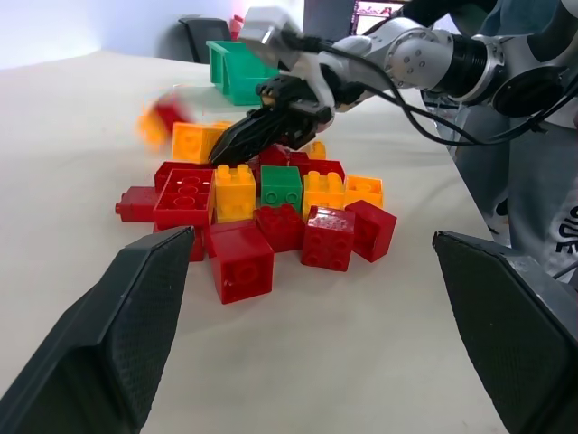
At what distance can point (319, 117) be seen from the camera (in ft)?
0.95

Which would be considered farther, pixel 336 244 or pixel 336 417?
pixel 336 244

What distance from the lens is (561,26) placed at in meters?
0.30

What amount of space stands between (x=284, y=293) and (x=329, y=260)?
3.7 centimetres

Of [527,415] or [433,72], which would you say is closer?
[527,415]

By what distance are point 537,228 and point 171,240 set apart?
0.76 meters

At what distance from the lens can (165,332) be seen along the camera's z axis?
0.08m

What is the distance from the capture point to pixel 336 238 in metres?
0.21

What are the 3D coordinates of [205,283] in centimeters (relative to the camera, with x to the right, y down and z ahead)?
(-4.7, 3.7, 20.2)

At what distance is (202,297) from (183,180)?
3.06 inches

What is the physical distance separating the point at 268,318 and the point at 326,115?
7.03 inches

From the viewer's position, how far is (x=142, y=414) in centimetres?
6.9

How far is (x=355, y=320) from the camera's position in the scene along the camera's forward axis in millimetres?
191

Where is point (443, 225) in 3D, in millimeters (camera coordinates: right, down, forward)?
(127, 6, 289)

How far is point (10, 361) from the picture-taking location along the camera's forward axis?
14.8 centimetres

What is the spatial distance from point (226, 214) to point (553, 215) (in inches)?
25.45

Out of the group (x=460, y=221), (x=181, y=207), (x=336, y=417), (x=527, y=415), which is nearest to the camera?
(x=527, y=415)

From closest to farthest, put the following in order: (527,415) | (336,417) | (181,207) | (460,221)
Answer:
(527,415), (336,417), (181,207), (460,221)

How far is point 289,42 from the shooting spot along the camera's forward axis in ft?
0.83

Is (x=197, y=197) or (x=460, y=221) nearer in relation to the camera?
(x=197, y=197)

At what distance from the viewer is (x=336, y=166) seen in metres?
0.30

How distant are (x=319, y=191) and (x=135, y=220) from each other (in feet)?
0.42

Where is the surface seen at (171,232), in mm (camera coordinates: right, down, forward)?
(-30, 4, 92)
